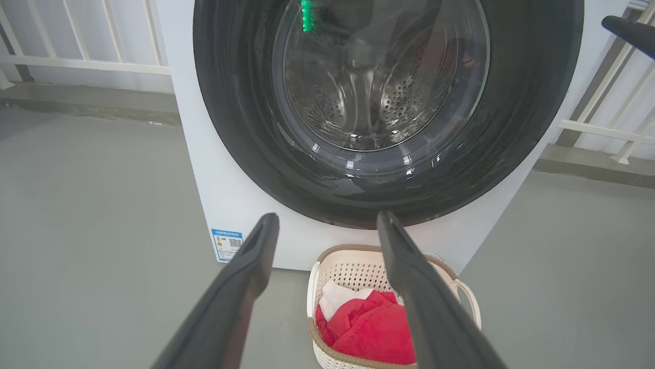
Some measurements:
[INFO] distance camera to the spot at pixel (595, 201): 120.1 cm
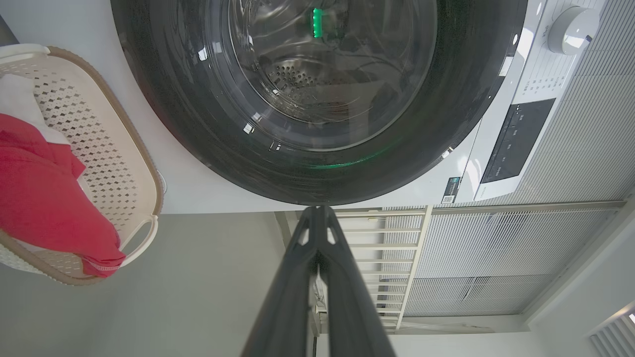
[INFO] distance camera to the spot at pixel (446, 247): 196.9 cm
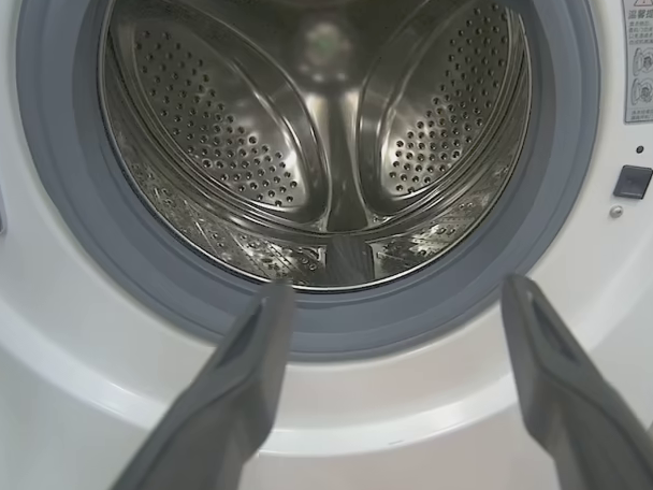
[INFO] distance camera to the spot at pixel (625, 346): 35.0 cm
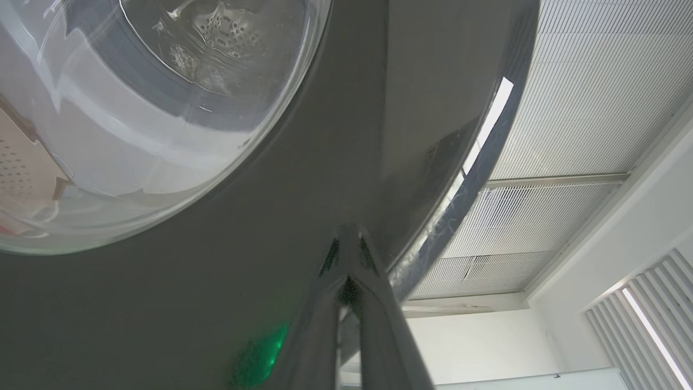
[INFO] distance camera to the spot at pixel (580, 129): 153.6 cm
